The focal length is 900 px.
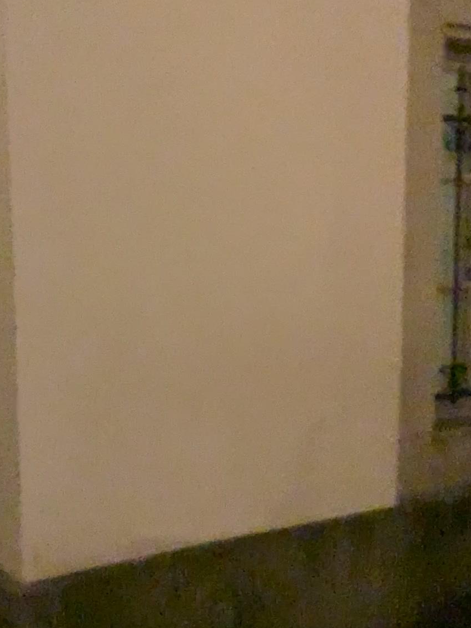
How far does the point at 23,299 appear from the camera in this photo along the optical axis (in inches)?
79.2

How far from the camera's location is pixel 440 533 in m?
2.80

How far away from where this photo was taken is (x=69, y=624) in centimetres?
213

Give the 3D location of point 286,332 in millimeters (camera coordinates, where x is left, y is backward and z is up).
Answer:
(-136, -2432, -50)

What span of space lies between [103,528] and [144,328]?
1.64ft

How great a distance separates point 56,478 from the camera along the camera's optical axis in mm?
2107

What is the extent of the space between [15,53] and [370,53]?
3.38 feet

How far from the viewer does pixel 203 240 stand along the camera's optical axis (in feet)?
7.45

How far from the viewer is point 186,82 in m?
2.19

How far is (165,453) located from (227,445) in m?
0.19

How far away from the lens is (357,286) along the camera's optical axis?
2550 millimetres

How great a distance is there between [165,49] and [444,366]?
1534 millimetres

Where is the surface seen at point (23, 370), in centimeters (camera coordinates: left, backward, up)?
(49, -204, -13)

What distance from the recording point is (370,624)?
266 cm

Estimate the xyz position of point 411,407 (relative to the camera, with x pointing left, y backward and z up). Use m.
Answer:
(-0.53, -2.75, -0.28)

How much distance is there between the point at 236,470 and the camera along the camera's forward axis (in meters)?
2.39
